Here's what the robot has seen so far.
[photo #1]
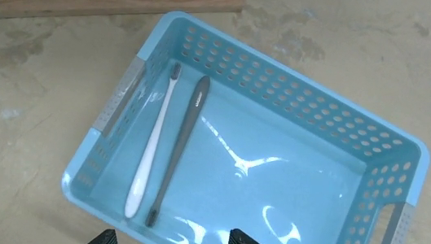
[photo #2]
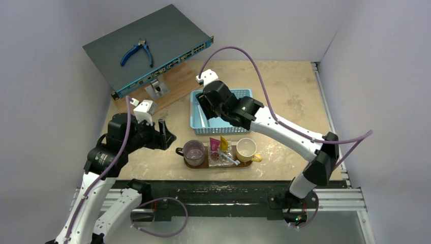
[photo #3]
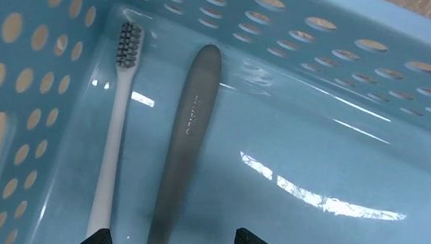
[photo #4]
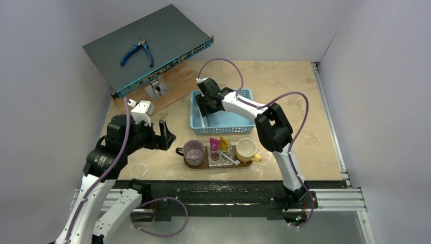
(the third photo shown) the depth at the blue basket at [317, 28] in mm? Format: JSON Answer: {"answer_mm": 103}
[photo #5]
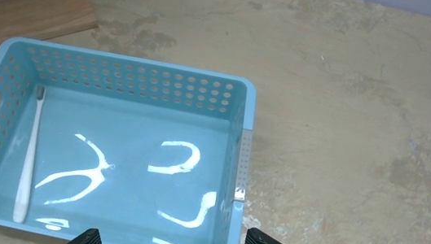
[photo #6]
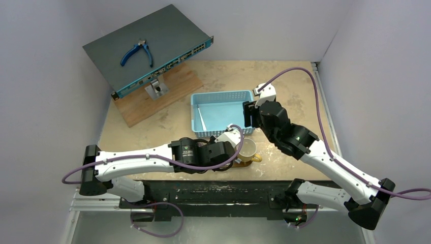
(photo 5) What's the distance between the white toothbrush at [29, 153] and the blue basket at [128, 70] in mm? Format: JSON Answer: {"answer_mm": 158}
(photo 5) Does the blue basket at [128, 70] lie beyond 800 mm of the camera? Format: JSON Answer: {"answer": false}
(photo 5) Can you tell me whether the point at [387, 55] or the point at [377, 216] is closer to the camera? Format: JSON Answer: {"answer": "point at [377, 216]"}
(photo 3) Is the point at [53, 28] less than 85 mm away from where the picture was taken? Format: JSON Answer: {"answer": false}
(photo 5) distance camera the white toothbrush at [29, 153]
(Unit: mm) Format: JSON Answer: {"answer_mm": 406}
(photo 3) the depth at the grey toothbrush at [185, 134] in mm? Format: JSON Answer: {"answer_mm": 162}
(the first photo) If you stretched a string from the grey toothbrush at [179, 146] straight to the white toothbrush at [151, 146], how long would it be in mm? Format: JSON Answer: {"answer_mm": 31}
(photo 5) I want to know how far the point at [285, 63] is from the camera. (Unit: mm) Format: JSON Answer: {"answer_mm": 535}
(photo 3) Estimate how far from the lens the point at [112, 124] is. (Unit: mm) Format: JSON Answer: {"answer_mm": 160}
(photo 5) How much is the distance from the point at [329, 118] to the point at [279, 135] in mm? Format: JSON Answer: {"answer_mm": 79}
